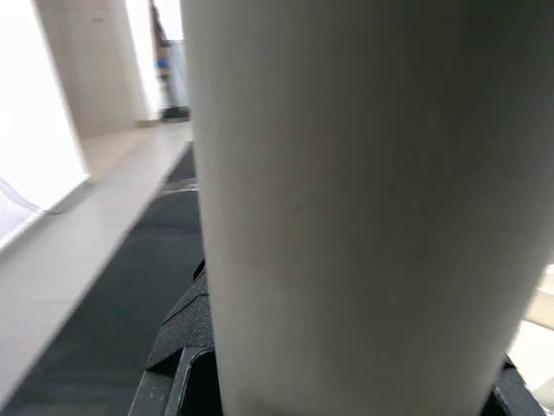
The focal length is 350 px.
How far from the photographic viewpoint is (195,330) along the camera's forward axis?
65 millimetres

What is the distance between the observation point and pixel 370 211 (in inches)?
1.66

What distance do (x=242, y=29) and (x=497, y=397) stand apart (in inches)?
2.80

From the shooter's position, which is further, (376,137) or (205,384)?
(205,384)

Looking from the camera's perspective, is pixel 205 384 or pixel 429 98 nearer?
pixel 429 98

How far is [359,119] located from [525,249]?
0.099ft

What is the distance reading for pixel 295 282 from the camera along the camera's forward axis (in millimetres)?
49

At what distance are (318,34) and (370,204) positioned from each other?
20mm

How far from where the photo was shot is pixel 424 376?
0.178 feet

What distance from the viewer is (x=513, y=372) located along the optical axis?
2.52 inches

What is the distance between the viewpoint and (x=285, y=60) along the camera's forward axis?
3.8 centimetres

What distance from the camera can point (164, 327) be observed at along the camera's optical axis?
6.8 centimetres

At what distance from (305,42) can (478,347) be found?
5.2 centimetres

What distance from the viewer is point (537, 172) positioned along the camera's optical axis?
0.042 metres

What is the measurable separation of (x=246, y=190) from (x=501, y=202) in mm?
32

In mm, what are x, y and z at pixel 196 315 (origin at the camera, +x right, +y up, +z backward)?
(-16, -22, -69)

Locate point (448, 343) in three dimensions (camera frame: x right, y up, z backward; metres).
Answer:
(0.025, -0.021, -0.052)

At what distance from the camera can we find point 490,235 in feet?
0.145

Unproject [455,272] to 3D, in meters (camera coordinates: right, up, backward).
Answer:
(0.023, -0.009, -0.046)

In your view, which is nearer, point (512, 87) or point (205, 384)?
point (512, 87)
